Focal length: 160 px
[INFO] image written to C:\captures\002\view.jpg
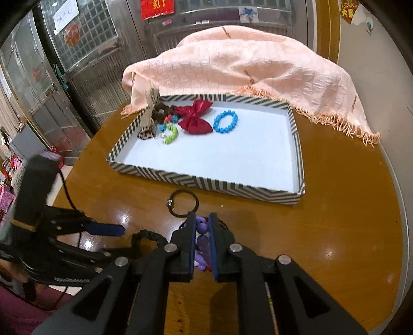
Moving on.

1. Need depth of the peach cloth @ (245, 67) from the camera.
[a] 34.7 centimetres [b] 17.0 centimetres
a
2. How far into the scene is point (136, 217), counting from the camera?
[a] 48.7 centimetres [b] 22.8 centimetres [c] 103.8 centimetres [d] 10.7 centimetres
b
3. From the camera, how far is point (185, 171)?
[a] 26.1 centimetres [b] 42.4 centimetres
a
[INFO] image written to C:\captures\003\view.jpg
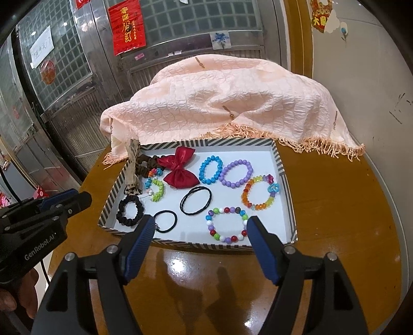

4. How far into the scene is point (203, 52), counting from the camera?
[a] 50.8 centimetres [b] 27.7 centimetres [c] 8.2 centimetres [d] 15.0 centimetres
a
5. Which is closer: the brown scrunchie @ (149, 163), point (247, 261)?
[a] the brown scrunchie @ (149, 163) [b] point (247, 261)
b
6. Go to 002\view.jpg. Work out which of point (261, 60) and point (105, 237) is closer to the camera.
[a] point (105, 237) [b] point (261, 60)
a
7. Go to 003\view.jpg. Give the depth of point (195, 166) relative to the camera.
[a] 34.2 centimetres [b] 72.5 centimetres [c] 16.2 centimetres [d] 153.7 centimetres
a
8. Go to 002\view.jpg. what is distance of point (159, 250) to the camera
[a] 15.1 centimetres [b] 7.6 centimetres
b
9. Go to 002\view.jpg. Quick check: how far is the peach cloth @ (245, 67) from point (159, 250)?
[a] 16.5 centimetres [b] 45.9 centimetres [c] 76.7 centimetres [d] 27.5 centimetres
b
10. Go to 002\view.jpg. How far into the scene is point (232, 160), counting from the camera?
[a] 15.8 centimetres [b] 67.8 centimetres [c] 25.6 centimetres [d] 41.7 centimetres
c
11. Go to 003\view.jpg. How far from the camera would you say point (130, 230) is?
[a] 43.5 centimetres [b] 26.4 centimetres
b
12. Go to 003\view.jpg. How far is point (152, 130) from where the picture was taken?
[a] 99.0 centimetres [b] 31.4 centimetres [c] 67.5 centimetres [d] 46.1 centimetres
d
